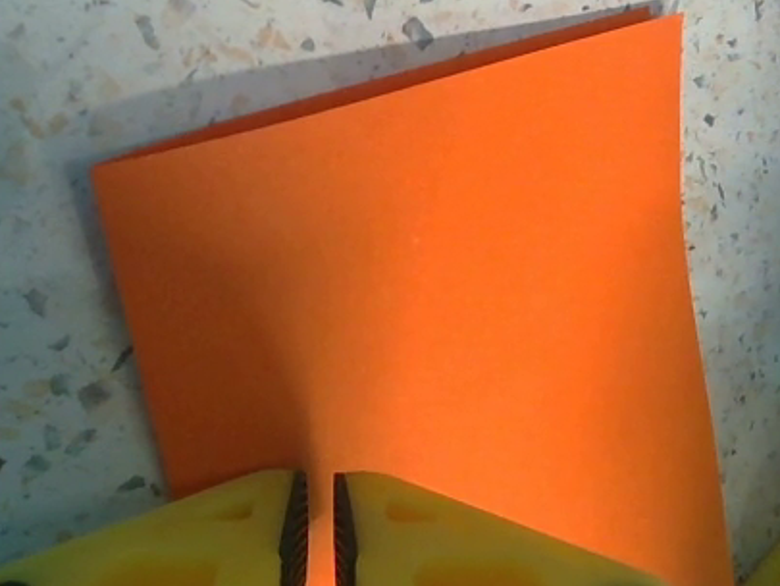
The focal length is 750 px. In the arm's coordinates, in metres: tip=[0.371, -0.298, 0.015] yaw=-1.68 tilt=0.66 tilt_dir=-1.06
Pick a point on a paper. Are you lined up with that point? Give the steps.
Paper: at (426, 270)
Where the gripper would land, going straight down: (311, 499)
Gap right in the picture: about 0.017 m
Gap up in the picture: about 0.028 m
Picture right, in the arm's axes = (cos(yaw), sin(yaw)) = (cos(-1.68), sin(-1.68)) = (-0.109, -0.994)
Picture up, in the arm's axes = (-sin(yaw), cos(yaw)) = (0.994, -0.109)
Move = gap right * picture right + gap up * picture up = 0.017 * (-0.109, -0.994) + 0.028 * (0.994, -0.109) = (0.026, -0.020) m
Goal = tip + move = (0.371, -0.298) + (0.026, -0.020) = (0.397, -0.318) m
Length of the move = sqrt(0.026^2 + (-0.020)^2) = 0.033 m
Lined up (within 0.02 m)? 0.033 >= 0.02, so no
